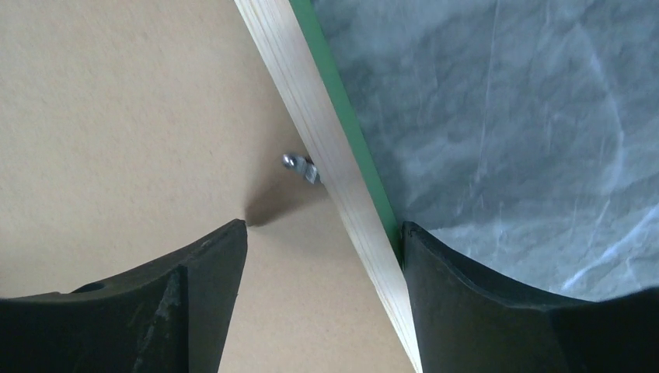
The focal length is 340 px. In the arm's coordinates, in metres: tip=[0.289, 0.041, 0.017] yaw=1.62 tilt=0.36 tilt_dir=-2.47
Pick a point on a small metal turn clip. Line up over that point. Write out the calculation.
Small metal turn clip: at (298, 163)
Going straight down, the gripper lands at: (324, 221)
Gap right in the picture ≈ -0.011 m
Gap up in the picture ≈ 0.030 m
Picture right, in the arm's axes = (cos(yaw), sin(yaw)) = (cos(1.62), sin(1.62)) = (-0.049, 0.999)
Picture up, in the arm's axes = (-sin(yaw), cos(yaw)) = (-0.999, -0.049)
Move = gap right × picture right + gap up × picture up = -0.011 × (-0.049, 0.999) + 0.030 × (-0.999, -0.049) = (-0.029, -0.012) m
Goal = tip + move = (0.289, 0.041) + (-0.029, -0.012) = (0.260, 0.029) m
Length of the move = √((-0.029)² + (-0.012)²) = 0.031 m
Lined up before the move (within 0.02 m)? 0.031 ≥ 0.02, so no
